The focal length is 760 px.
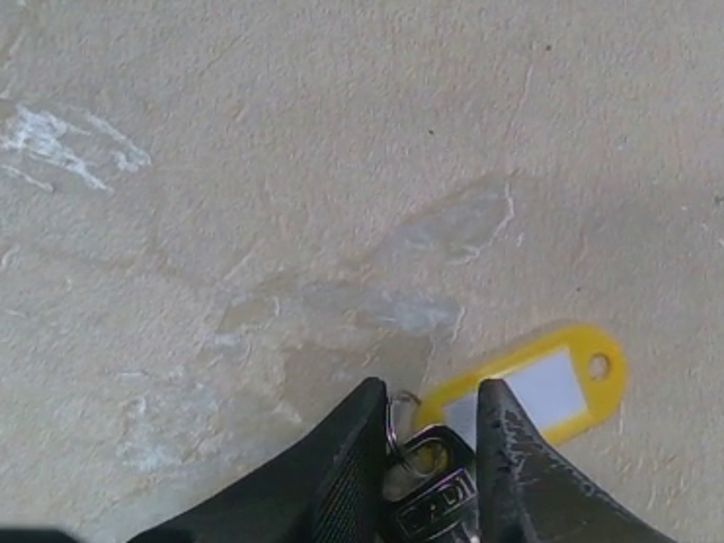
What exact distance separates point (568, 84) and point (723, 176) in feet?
0.142

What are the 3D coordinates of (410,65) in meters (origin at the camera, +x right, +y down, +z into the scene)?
(0.011, -0.044, 0.162)

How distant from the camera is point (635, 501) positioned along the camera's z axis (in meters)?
0.159

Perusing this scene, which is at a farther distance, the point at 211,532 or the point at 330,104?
the point at 330,104

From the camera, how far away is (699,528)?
0.160 m

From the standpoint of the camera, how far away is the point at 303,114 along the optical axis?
0.158m

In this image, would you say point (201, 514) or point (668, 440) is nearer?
point (201, 514)

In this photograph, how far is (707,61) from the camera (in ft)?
0.564

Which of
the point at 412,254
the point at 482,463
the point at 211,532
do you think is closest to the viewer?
the point at 211,532

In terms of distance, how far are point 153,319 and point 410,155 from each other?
0.060 meters

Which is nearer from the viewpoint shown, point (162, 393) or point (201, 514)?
point (201, 514)

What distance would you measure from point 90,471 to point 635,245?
120mm

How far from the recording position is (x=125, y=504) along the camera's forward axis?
14.7 cm

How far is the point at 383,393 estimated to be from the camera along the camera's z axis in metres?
0.147

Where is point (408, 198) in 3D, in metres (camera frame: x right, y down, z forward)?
(0.010, -0.015, 0.159)

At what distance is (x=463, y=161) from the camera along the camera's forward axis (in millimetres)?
162

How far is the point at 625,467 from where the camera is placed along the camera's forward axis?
159 mm

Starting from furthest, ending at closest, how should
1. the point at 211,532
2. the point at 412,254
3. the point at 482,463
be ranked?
the point at 412,254, the point at 482,463, the point at 211,532

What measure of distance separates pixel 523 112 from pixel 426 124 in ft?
0.073

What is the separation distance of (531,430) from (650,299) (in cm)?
6.7

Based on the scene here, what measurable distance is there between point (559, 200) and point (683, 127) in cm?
3.7

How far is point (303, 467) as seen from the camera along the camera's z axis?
0.326 feet

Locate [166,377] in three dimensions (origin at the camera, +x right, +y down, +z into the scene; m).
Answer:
(-0.036, 0.020, 0.150)
